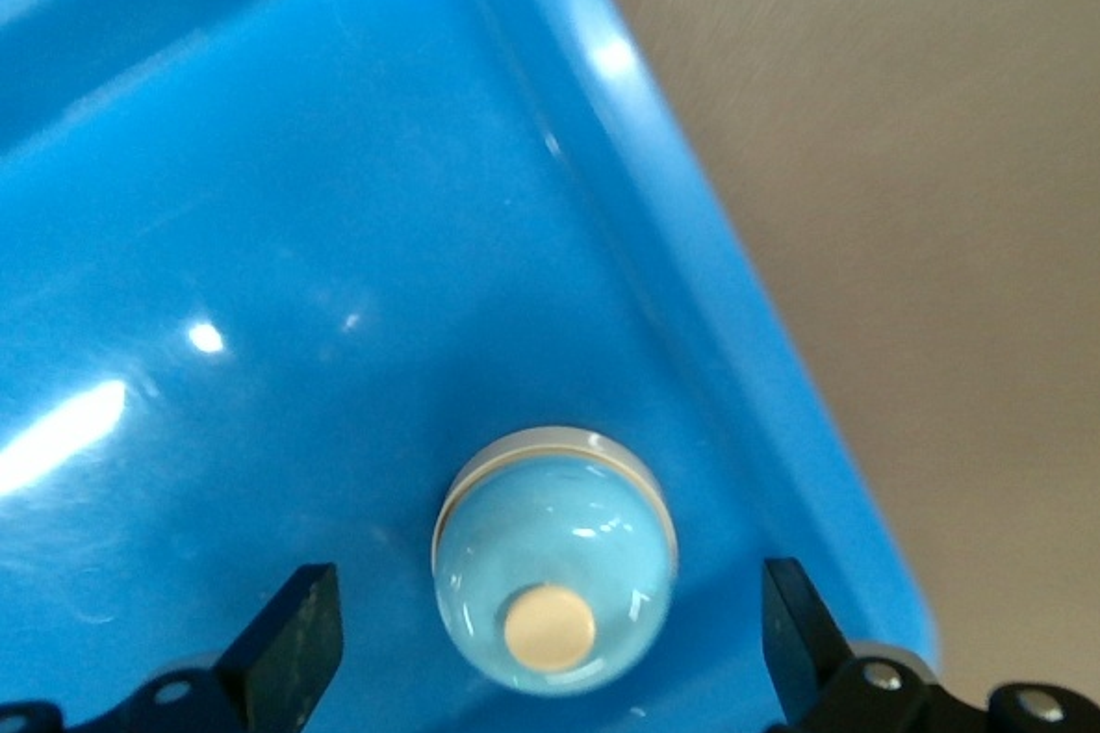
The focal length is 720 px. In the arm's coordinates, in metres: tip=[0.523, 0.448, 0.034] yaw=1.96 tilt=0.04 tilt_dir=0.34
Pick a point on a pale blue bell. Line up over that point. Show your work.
Pale blue bell: at (553, 555)
Where the gripper would land: (550, 574)
Error right in the image ≈ 0.001 m
Error up in the image ≈ 0.007 m
Image right, in the arm's axes = (cos(yaw), sin(yaw)) = (cos(1.96), sin(1.96)) = (-0.379, 0.925)
Image up, in the arm's axes = (-sin(yaw), cos(yaw)) = (-0.925, -0.379)
Move = error right × image right + error up × image up = 0.001 × (-0.379, 0.925) + 0.007 × (-0.925, -0.379) = (-0.007, -0.002) m
Goal = tip + move = (0.523, 0.448) + (-0.007, -0.002) = (0.516, 0.446) m
Distance to move = √((-0.007)² + (-0.002)²) = 0.007 m
Lined up already (within 0.02 m)? 0.007 < 0.02, so yes
